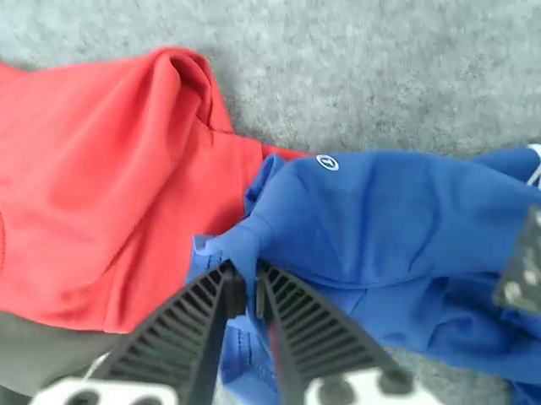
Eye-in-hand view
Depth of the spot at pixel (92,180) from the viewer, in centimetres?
I'd say 19.3 centimetres.
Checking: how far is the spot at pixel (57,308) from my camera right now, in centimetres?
Somewhere near 19.2 centimetres.
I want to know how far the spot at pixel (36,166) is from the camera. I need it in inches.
It's roughly 7.8 inches from the lens.
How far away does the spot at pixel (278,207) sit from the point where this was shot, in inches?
It's about 6.0 inches away.
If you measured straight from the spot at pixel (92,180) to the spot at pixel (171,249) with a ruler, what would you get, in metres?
About 0.055 metres, straight-line.
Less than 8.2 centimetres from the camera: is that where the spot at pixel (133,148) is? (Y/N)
N
